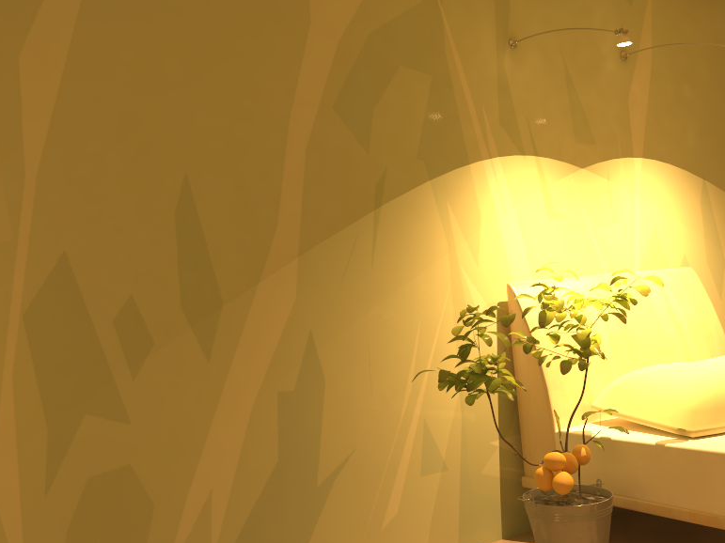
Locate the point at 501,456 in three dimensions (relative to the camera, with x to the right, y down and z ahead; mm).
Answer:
(491, 653, 2978)

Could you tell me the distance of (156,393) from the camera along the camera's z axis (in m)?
2.33

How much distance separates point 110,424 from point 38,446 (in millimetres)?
193

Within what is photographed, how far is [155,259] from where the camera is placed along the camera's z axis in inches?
92.7

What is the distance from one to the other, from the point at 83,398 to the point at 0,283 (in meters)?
0.37

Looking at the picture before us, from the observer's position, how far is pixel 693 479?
2382mm

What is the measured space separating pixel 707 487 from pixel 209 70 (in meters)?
1.86

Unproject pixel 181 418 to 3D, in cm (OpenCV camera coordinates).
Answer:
(-51, 42, 236)

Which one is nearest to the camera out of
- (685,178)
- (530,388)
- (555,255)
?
(530,388)

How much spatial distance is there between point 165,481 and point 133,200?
792 millimetres

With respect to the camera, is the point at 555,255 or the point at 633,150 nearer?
the point at 555,255

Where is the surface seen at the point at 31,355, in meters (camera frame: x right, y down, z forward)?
(-0.86, 0.22, 2.16)

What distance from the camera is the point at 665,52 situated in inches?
143

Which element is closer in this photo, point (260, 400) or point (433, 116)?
point (260, 400)

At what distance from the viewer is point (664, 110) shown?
360 centimetres

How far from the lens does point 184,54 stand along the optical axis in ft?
8.02

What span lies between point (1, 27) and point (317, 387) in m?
1.37

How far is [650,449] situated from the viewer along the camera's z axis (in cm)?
250

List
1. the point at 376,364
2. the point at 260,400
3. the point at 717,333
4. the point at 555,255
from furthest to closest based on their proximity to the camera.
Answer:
the point at 717,333
the point at 555,255
the point at 376,364
the point at 260,400

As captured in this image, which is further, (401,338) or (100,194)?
(401,338)

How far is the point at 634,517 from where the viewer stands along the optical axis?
309 cm

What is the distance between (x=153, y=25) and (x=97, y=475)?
4.20 ft

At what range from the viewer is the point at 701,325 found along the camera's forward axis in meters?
3.37
